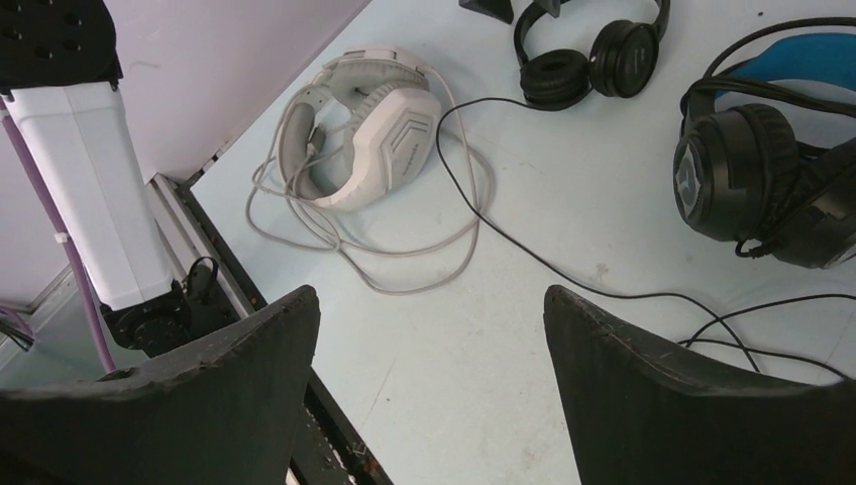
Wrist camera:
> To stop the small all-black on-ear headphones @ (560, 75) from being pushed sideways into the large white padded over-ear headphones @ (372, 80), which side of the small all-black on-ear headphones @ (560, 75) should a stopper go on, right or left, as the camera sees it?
Left.
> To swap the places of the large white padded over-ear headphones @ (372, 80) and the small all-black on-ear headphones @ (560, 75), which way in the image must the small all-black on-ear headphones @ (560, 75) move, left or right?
Left.
